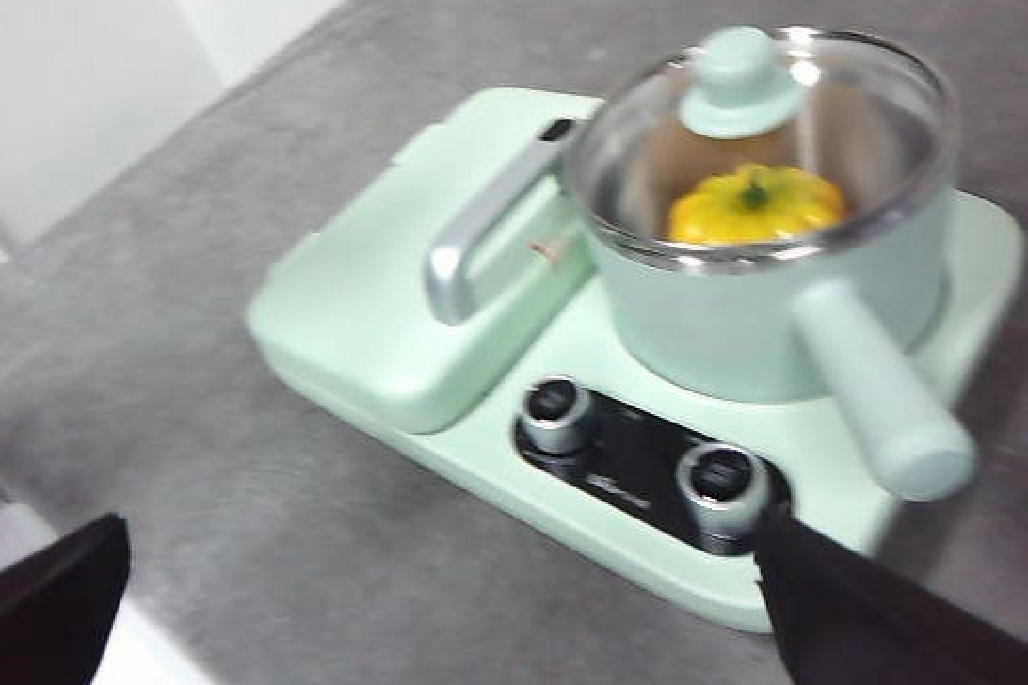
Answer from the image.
Between the mint-green knob seen at (x=740, y=95) and the yellow pumpkin seen at (x=757, y=202), how far is it? A rough figure will do. Spell it out.
sixty-six millimetres
Give me the depth of the mint-green knob seen at (x=740, y=95). A rough figure will do. Spell it out.
three hundred forty-six millimetres
Tell me the width of the mint-green knob seen at (x=740, y=95) in the real world. A rough figure will do. Spell it out.
forty-four millimetres
